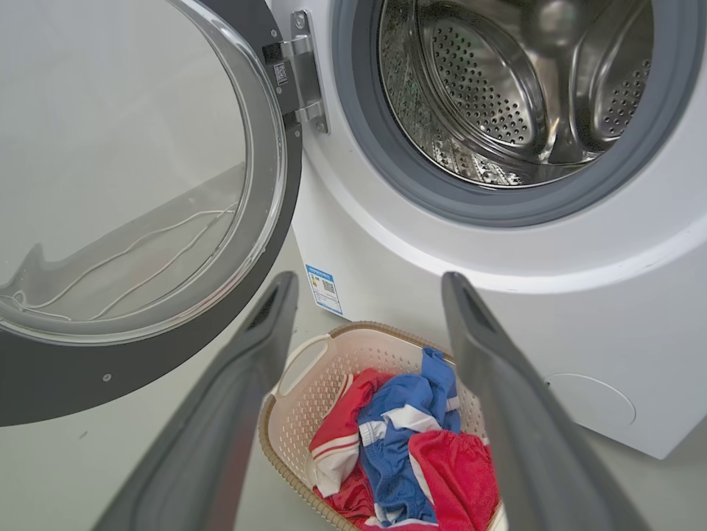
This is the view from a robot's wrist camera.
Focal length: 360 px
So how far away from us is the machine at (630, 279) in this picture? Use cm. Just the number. 34.6
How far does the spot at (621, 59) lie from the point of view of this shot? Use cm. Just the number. 54.7
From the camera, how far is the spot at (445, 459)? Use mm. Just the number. 427
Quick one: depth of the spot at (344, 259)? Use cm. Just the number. 61.2
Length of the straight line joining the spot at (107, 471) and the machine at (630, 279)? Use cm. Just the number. 79.3
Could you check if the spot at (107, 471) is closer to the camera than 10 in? Nope
